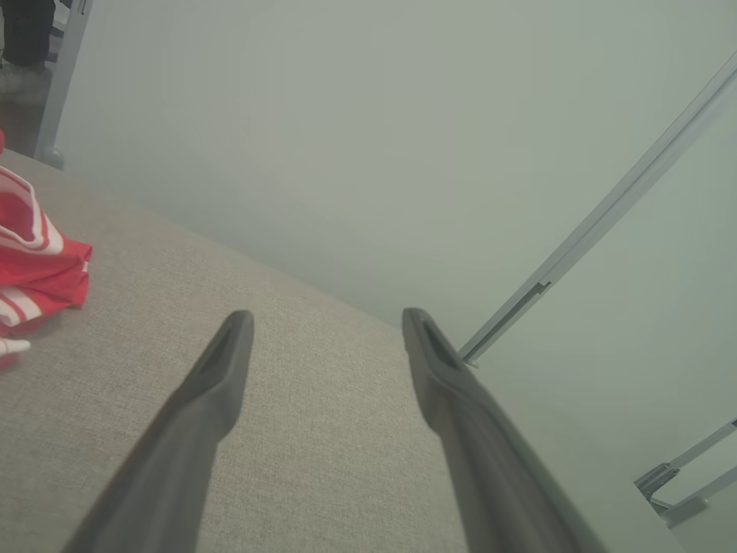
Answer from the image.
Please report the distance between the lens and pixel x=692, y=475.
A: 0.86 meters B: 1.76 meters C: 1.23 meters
C
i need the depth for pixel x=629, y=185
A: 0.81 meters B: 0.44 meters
A
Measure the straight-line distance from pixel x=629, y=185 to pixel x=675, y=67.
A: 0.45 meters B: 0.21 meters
B
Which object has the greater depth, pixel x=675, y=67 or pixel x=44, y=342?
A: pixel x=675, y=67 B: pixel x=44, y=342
A
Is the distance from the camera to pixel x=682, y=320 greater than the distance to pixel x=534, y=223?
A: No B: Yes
B
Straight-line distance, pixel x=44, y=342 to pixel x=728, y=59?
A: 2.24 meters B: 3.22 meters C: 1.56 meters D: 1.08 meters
D
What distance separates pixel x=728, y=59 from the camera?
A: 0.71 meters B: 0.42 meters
A
